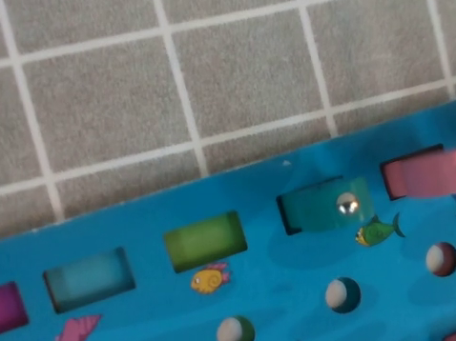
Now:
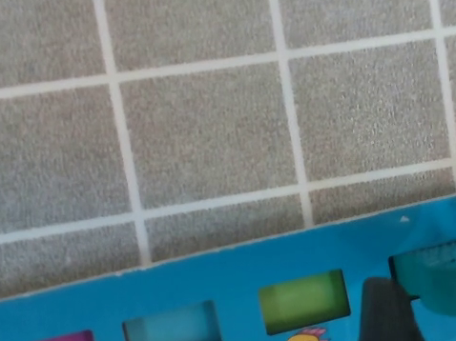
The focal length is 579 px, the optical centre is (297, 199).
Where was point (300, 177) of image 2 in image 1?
[193, 135]
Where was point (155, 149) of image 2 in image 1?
[59, 121]
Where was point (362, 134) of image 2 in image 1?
[244, 94]
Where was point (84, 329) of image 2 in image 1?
[8, 281]
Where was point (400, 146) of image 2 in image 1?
[279, 102]
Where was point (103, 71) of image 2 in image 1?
[6, 55]
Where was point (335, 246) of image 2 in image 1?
[227, 190]
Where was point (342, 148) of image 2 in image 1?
[228, 107]
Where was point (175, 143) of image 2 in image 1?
[77, 114]
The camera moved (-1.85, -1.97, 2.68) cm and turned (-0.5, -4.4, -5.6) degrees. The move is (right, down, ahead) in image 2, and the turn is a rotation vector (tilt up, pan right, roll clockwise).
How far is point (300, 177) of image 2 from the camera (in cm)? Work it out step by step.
Match in image 1: (193, 135)
Lens distortion: small
Without the rotation = (193, 135) rotated by (0.5, 4.4, 5.6) degrees = (245, 123)
Disparity in x = 245 - 300 = -55 px
Pixels from centre = 245 - 297 = -52 px
Depth = (focal length * move right - pixels from centre * move ahead) / disparity = (579 * (-1.85) - (-52) * 2.68) / (-55) = (-1071.15 - (-139.36)) / (-55) = -931.79 / (-55) = 16.9 cm
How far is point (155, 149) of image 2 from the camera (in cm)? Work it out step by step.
Match in image 1: (59, 121)
Lens distortion: small
Without the rotation = (59, 121) rotated by (0.5, 4.4, 5.6) degrees = (118, 98)
Disparity in y = 98 - 149 = -51 px
Pixels from centre = 98 - 199 = -101 px
Depth = (focal length * move down - pixels from centre * move ahead) / disparity = (579 * (-1.97) - (-101) * 2.68) / (-51) = (-1140.63 - (-270.68)) / (-51) = -869.95 / (-51) = 17.1 cm
